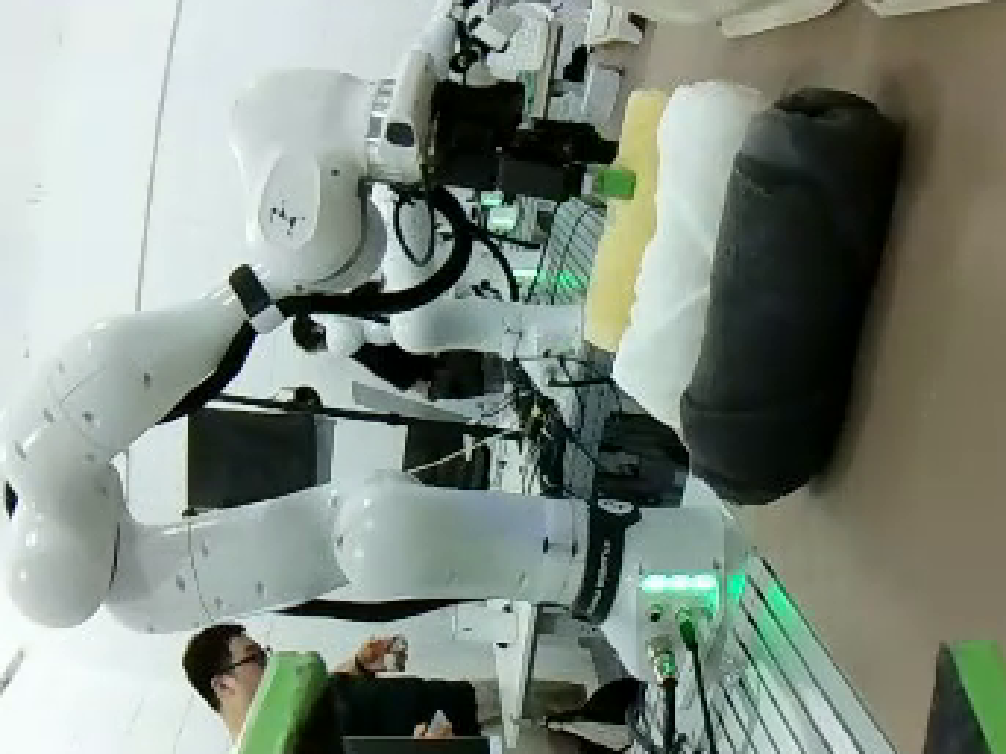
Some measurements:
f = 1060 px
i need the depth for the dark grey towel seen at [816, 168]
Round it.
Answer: 49 cm
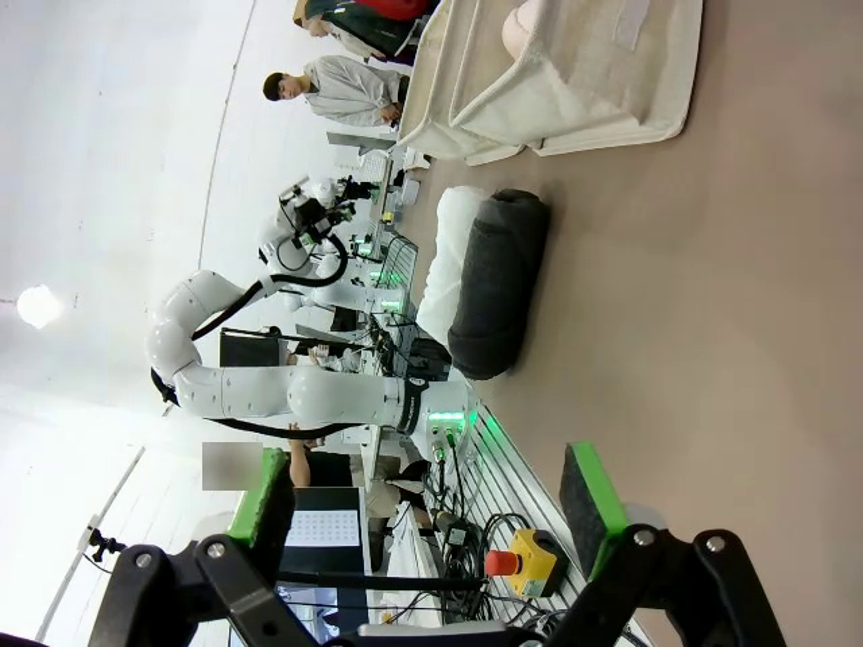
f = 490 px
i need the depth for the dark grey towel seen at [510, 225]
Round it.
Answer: 49 cm
